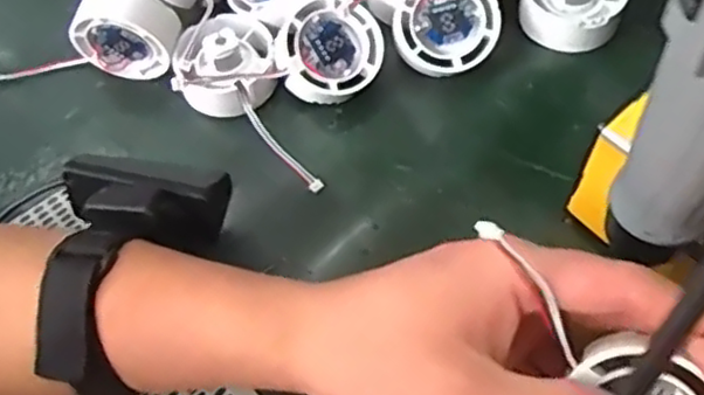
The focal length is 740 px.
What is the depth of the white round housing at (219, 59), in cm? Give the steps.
Endpoints: (172, 68), (278, 68)
True size ~ 5.9 cm
Size in pixels = 278 - 172 = 106 px
Distance from the camera = focal length * true size / size in pixels = 740 * 5.9 / 106 = 41.2 cm
